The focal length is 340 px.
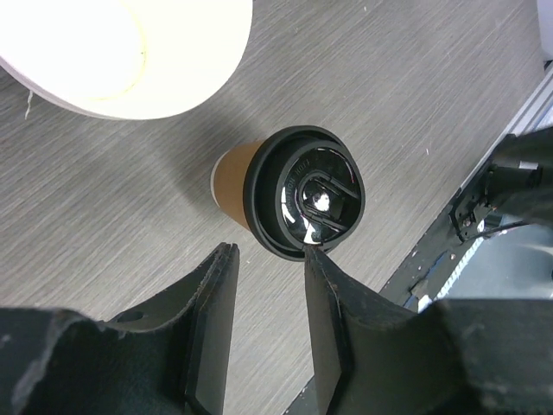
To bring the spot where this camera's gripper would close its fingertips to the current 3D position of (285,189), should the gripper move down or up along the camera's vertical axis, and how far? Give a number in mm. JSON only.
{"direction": "up", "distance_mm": 30}

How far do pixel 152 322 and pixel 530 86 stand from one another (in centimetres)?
73.2

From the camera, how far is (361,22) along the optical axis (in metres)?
0.345

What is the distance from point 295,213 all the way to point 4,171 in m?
0.180

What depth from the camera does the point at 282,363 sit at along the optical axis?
1.179ft

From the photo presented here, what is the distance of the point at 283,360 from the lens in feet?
1.183

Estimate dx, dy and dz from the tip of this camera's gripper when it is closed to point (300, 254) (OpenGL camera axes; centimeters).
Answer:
(1.8, -1.1, -7.1)

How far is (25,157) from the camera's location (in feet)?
0.689

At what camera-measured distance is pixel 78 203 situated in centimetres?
23.0

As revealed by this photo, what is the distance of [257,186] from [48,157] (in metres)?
0.138

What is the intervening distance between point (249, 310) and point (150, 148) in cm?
17.4

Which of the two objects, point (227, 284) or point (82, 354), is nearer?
point (82, 354)

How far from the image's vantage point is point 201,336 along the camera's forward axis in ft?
0.259

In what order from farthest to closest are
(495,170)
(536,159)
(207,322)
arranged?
(495,170) > (536,159) > (207,322)

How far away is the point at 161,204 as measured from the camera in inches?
10.31

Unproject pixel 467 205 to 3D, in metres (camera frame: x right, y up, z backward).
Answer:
(0.284, 0.006, -0.505)

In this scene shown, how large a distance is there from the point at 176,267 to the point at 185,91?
7.41 inches

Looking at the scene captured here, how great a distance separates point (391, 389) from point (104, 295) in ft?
0.815

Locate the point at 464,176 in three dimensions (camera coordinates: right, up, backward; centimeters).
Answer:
(28.1, 4.9, -50.6)

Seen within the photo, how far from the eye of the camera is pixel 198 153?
272 mm

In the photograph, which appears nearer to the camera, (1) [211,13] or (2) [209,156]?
(1) [211,13]

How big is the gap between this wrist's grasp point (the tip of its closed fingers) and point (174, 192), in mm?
144

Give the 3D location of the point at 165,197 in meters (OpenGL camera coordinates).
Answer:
(-0.087, 0.009, -0.263)

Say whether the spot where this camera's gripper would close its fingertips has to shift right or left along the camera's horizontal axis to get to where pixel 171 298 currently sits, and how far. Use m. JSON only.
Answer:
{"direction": "left", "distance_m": 0.024}

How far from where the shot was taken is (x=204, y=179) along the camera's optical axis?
0.279 meters

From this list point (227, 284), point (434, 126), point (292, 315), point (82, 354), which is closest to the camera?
point (82, 354)

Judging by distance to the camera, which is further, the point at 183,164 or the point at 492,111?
the point at 492,111
